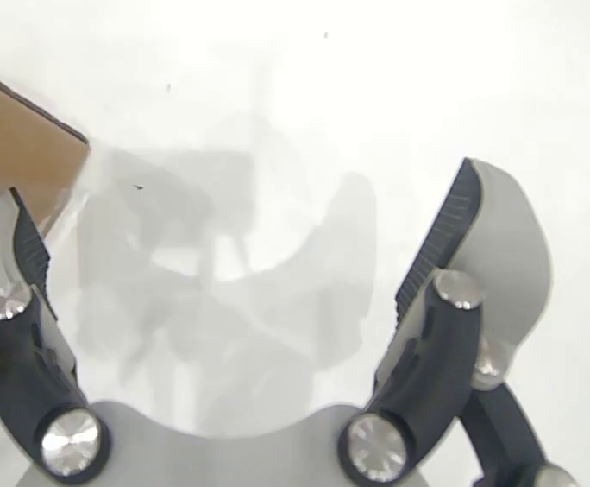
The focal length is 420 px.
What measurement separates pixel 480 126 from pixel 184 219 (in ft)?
0.452

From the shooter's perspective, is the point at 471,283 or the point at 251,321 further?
the point at 251,321

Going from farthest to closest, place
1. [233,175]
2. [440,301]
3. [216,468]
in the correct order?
[233,175], [440,301], [216,468]

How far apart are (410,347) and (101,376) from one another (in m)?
0.134

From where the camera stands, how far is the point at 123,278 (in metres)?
0.170

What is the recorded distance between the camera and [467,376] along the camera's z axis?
78mm

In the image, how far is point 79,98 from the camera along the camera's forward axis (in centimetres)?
16.5

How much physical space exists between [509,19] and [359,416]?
0.210 meters

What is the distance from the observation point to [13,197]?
0.317 feet

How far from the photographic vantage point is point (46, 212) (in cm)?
15.1

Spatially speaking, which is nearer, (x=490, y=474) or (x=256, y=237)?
(x=490, y=474)

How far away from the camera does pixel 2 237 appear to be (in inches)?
3.41

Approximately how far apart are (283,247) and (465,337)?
107mm

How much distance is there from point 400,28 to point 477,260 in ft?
0.485

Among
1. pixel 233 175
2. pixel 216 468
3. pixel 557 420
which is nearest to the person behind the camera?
pixel 216 468

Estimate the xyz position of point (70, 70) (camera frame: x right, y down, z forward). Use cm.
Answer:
(-9.9, -7.7, 16.4)

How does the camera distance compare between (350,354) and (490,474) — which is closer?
(490,474)

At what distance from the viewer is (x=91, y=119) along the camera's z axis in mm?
166

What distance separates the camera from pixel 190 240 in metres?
0.174

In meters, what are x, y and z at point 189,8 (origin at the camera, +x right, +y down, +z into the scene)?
(-0.045, -0.109, 0.174)

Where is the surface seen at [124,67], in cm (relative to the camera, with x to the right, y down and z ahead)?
(-7.4, -7.8, 16.9)

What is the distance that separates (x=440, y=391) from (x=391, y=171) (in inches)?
5.06

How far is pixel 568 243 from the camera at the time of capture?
0.203 meters
